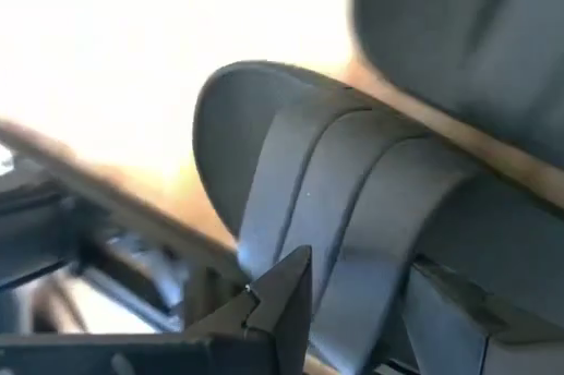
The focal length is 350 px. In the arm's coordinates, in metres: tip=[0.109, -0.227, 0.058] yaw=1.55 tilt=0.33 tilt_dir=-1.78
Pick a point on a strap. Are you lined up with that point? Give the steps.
Strap: pixel (336, 239)
Spot straight below the gripper: (355, 261)
Gap right in the picture ~ -0.007 m
Gap up in the picture ~ 0.007 m
Picture right, in the arm's axes = (cos(yaw), sin(yaw)) = (cos(1.55), sin(1.55)) = (0.021, 1.000)
Picture up, in the arm's axes = (-sin(yaw), cos(yaw)) = (-1.000, 0.021)
Move = gap right * picture right + gap up * picture up = -0.007 * (0.021, 1.000) + 0.007 * (-1.000, 0.021) = (-0.007, -0.007) m
Target = tip + move = (0.109, -0.227) + (-0.007, -0.007) = (0.102, -0.234) m
Distance to move = sqrt((-0.007)**2 + (-0.007)**2) = 0.010 m
Lined up (within 0.02 m)? 0.010 < 0.02, so yes
